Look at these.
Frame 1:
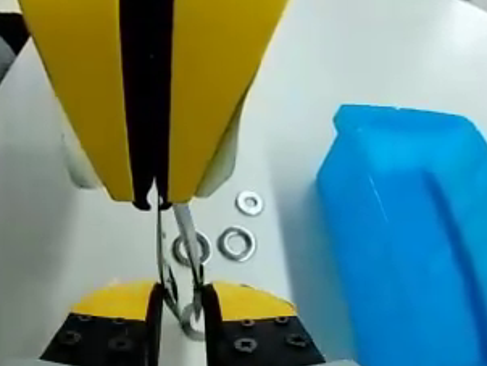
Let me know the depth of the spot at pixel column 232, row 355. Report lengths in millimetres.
About 73 mm.
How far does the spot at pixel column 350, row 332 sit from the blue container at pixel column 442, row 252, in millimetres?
About 88 mm.
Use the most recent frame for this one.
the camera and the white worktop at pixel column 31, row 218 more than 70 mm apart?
Yes.
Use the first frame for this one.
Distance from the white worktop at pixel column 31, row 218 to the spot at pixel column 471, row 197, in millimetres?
About 269 mm.
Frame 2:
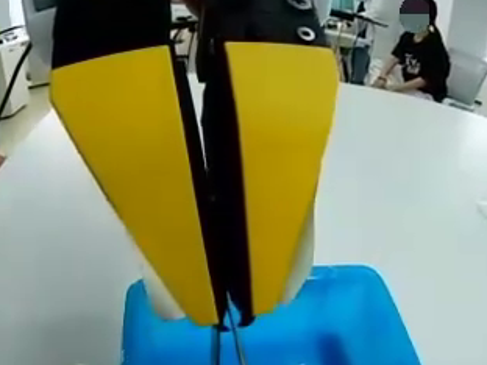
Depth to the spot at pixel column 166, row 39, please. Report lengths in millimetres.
About 53 mm.
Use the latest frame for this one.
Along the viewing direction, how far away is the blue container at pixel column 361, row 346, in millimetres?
About 146 mm.
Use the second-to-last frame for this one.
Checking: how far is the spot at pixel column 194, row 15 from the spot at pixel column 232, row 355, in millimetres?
About 71 mm.
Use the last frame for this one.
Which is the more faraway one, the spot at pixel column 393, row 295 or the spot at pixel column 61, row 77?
The spot at pixel column 393, row 295.
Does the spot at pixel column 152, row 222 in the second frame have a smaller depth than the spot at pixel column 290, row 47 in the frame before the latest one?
Yes.
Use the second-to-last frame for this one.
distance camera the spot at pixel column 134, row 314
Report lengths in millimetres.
About 84 mm.
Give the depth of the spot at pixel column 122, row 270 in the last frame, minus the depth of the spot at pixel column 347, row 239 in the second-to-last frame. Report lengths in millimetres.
40 mm.
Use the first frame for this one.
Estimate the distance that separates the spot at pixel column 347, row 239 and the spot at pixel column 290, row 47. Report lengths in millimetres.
About 208 mm.
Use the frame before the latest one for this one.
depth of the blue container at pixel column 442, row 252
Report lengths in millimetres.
About 192 mm.
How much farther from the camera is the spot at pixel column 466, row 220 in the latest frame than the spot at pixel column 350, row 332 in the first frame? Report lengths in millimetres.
140 mm.
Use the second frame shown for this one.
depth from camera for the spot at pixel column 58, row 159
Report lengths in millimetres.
About 339 mm.
